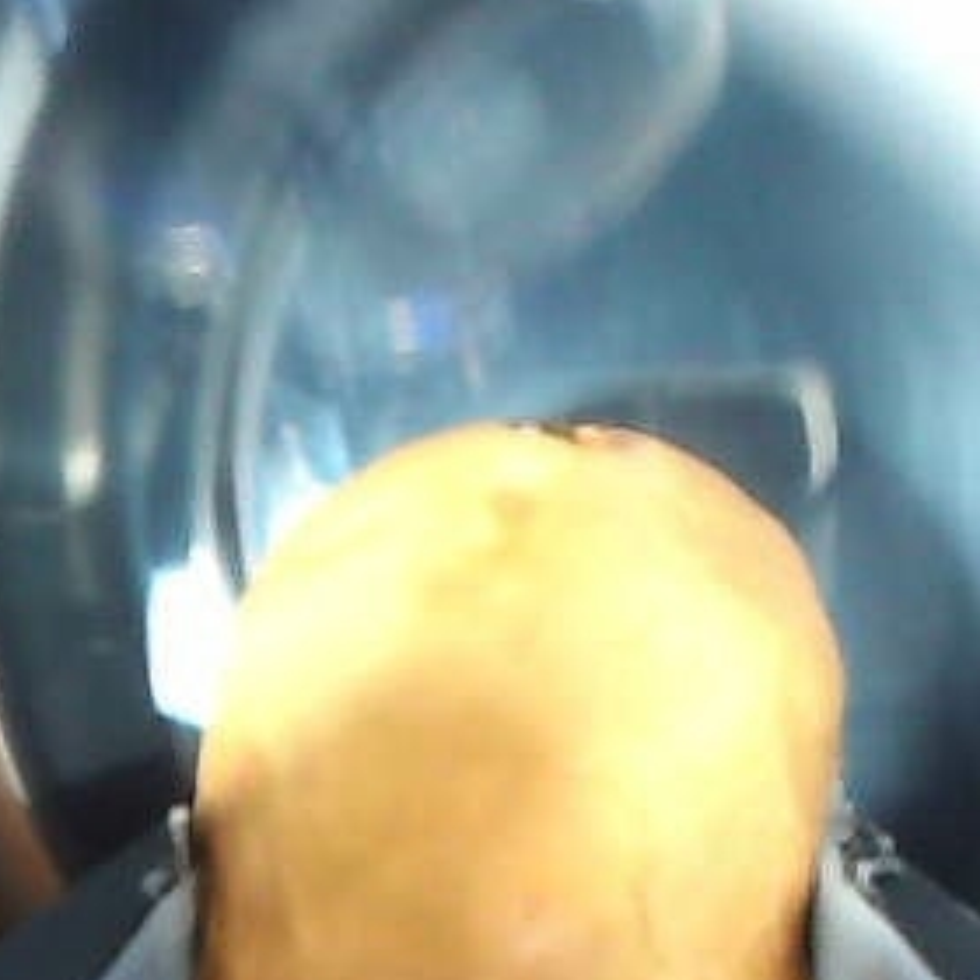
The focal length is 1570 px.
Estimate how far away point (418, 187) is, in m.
0.177
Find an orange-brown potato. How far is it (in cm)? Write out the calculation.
Location: (523, 750)
Endpoints: (206, 906), (804, 919)
Apparent span = sqrt((804 - 206)^2 + (919 - 906)^2) = 598 px
Real span: about 4.4 cm
Distance = focal length * real span / apparent span = 1570 * 4.4 / 598 = 11.6 cm
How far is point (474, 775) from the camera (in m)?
0.110
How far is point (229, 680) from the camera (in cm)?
12.4
